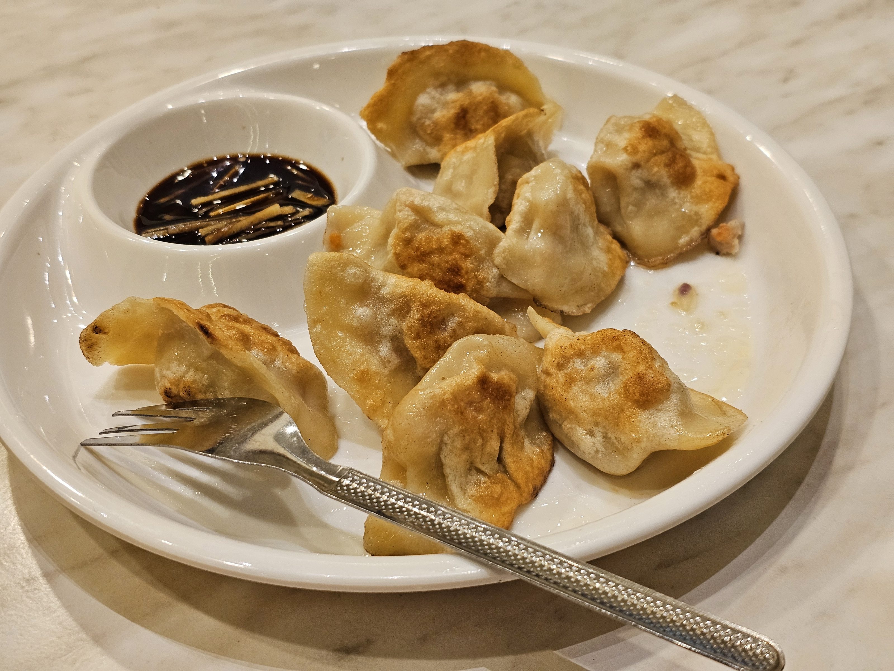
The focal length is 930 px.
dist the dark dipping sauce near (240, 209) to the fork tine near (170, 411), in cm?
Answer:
11.8 centimetres
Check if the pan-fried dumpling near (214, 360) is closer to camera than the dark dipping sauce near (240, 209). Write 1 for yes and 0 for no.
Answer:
1
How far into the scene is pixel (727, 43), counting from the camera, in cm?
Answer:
44.4 centimetres
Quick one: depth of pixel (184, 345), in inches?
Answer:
10.8 inches
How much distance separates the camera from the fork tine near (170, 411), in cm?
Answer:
25.7 centimetres
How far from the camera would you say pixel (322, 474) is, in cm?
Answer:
22.7 centimetres
